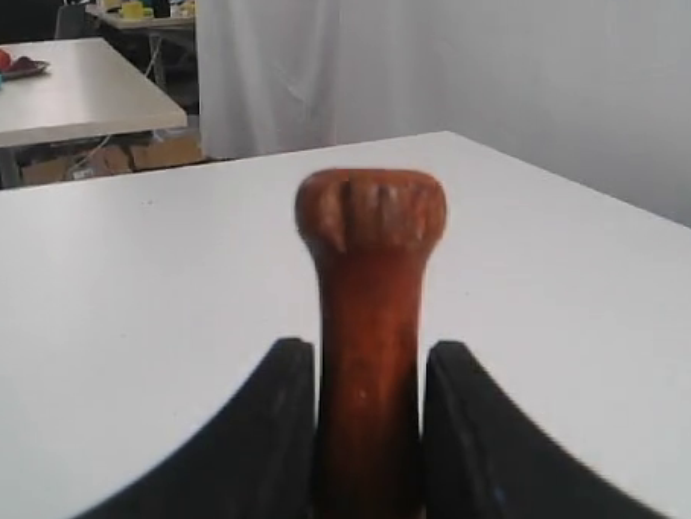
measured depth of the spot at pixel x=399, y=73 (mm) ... 1330
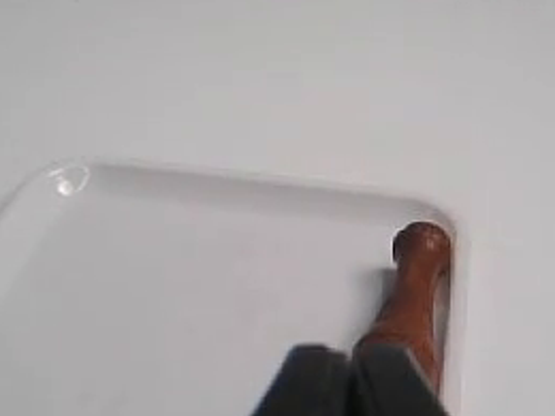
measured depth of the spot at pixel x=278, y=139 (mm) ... 521
